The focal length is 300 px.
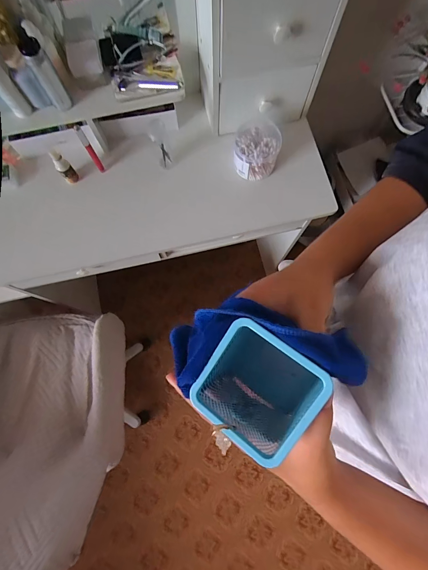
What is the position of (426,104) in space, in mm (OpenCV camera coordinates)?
(561, -477, 788)

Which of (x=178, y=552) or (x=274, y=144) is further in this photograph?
(x=178, y=552)

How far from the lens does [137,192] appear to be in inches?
29.65

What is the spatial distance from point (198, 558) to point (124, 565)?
0.297 meters

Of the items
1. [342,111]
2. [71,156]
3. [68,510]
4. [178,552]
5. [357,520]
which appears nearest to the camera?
[357,520]

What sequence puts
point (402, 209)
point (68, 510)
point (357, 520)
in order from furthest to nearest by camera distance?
point (68, 510) → point (402, 209) → point (357, 520)

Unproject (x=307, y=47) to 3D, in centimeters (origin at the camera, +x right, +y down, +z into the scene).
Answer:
(17.2, -43.8, 54.9)

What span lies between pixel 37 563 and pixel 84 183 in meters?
0.755

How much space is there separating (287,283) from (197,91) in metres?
0.718

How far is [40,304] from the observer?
1058 mm

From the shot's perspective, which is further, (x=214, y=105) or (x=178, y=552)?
(x=178, y=552)

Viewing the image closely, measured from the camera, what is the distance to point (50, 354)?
36.64 inches

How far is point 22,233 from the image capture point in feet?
2.569

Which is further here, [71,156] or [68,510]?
[71,156]

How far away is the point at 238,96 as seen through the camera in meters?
0.622

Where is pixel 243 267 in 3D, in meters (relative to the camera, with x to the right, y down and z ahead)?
(0.151, -0.092, 1.546)

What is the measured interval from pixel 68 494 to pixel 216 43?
0.897 metres

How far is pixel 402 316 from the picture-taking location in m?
0.222

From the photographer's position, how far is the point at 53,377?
0.903m

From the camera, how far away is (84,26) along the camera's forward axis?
0.670 meters

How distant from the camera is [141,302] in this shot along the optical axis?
1470 millimetres

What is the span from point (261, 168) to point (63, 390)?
82.3cm

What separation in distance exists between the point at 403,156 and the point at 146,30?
0.584m
